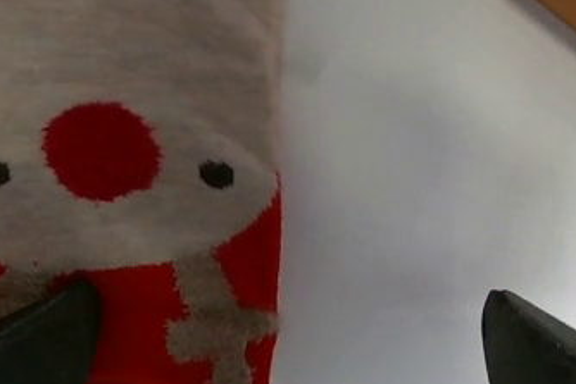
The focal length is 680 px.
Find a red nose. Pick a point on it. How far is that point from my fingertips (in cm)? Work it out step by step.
Where the fingertips would meet: pixel (287, 301), depth ≈ 14.9 cm
Red nose: pixel (100, 147), depth ≈ 13.3 cm
Ahead = object depth - fingertip depth = 13.3 - 14.9 = -1.6 cm
Right of the fingertips ≈ -3.6 cm
Down from the fingertips ≈ -3.2 cm
Straight-line distance = √(ahead² + right² + down²) = √((-1.6)² + (-3.6)² + (-3.2)²) = 5.1 cm
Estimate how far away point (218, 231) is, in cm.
14.7
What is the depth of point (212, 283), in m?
0.151
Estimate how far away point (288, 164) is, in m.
0.149
